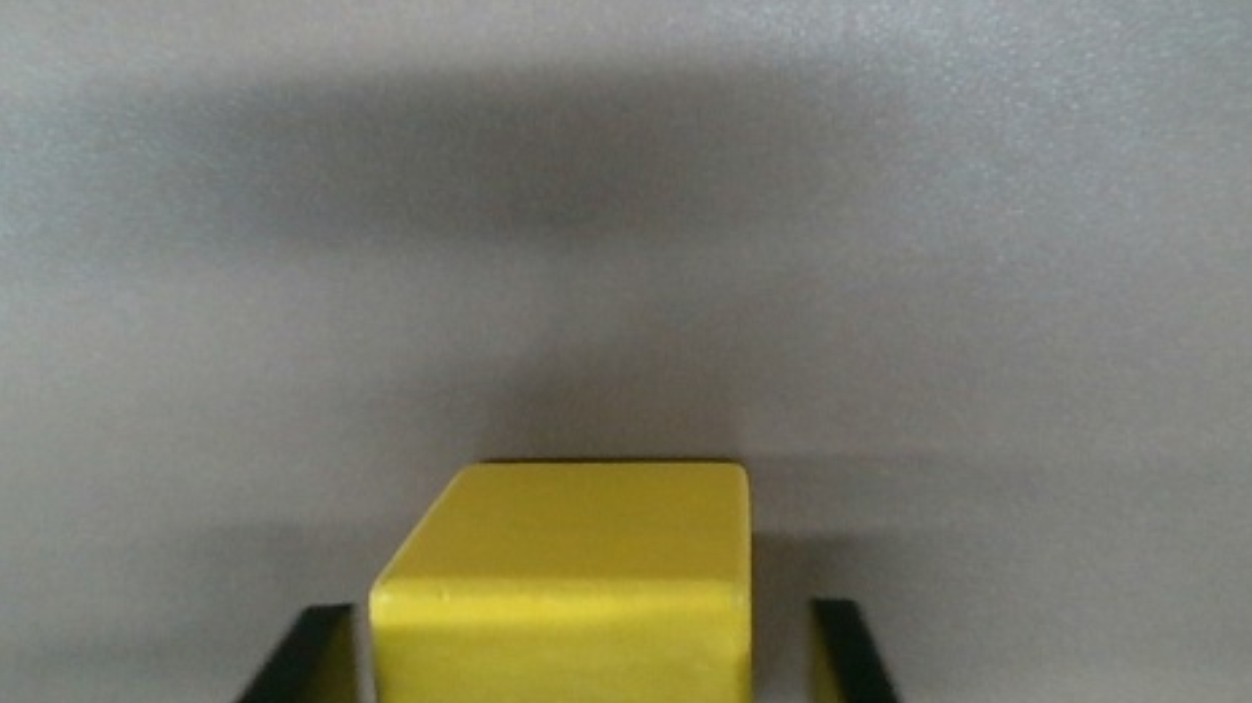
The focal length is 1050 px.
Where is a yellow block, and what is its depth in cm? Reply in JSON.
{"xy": [564, 610], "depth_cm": 12.9}
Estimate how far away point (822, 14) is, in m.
0.163
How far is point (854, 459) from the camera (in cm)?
17.3
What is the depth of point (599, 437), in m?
0.176
